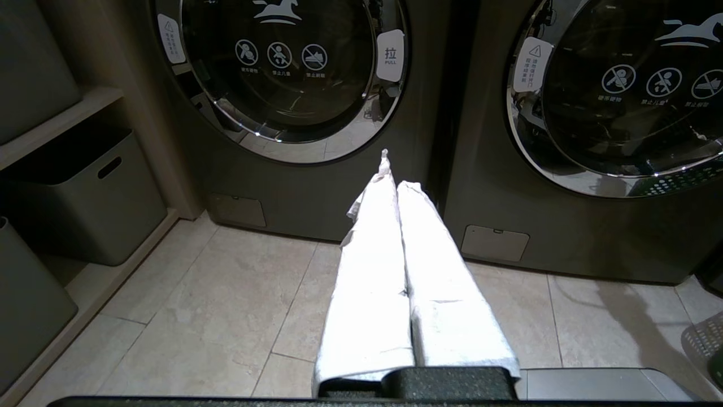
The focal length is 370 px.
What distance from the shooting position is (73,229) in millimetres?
918

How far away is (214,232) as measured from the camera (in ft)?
3.87

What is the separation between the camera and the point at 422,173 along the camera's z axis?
0.92 meters

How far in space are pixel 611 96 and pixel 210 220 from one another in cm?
113.9

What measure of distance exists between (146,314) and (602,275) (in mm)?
1227

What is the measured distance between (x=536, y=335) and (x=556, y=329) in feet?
0.19

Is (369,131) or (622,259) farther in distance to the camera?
(622,259)

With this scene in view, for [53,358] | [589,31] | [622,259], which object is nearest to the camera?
[589,31]

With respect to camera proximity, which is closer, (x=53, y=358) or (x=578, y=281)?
(x=53, y=358)

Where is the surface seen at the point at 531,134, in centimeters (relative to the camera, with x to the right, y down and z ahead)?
(35.8, -15.3, 76.7)

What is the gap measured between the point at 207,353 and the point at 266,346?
139mm

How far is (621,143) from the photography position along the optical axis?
75.0 centimetres

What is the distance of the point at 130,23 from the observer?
820 mm

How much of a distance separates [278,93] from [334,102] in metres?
0.13

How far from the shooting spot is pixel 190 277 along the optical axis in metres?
1.05

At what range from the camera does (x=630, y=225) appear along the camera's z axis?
877mm

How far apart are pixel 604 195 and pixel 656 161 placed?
115 millimetres

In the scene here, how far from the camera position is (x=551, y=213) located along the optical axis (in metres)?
0.89

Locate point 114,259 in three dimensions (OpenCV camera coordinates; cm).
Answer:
(-67.3, 14.2, 100.1)

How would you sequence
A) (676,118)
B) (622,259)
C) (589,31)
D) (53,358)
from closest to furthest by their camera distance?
(589,31), (676,118), (53,358), (622,259)

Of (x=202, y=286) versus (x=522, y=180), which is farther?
(x=202, y=286)

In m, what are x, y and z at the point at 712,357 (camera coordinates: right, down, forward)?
(0.797, 0.340, 0.823)

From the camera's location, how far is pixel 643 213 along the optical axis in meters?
0.85
